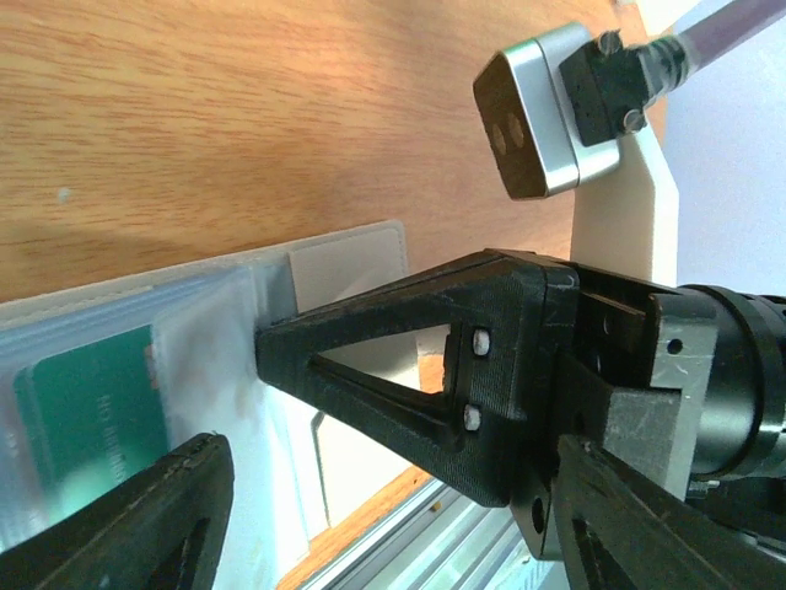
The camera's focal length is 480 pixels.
* **lateral correction for the card holder near (x=221, y=320):** left
* **left-right and up-down from the gripper axis to the teal card near (x=93, y=406) (metres):** left 0.069 / up 0.000
* **the card holder near (x=221, y=320) forward offset from the fingertips along the gripper's axis (metres):** 0.046
